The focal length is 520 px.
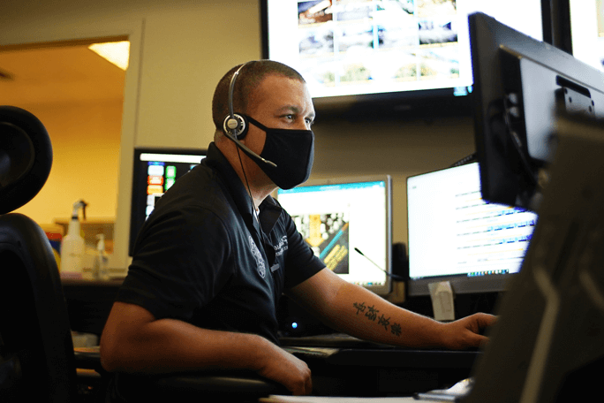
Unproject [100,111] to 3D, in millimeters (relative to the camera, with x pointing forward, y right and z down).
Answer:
(5011, -1924, -855)

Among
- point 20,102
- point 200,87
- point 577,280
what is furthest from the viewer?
point 20,102

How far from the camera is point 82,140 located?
194 inches

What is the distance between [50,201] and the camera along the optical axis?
482cm

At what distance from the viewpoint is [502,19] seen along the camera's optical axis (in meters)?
1.81

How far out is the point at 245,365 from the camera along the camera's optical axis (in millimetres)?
869

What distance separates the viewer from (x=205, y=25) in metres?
2.34

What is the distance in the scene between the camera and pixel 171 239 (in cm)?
90

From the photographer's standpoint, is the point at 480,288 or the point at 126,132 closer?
the point at 480,288

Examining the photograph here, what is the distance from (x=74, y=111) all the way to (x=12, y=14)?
8.25 feet

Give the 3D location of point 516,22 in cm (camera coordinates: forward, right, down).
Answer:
(180, 74, -62)

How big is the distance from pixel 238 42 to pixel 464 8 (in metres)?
0.95

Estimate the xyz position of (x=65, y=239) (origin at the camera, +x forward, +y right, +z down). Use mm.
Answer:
(2213, -994, 158)

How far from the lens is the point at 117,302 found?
87cm

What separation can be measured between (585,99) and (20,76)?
4591 mm

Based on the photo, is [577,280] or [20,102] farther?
[20,102]

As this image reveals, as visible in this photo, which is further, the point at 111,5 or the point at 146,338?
the point at 111,5

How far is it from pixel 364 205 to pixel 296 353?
0.73m

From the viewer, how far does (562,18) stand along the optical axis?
1.84 meters

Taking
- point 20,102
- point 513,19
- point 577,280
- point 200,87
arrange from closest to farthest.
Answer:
point 577,280 → point 513,19 → point 200,87 → point 20,102

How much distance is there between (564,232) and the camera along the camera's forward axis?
33cm

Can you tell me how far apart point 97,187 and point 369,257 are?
3.75m

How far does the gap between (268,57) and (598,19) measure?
1.17 metres
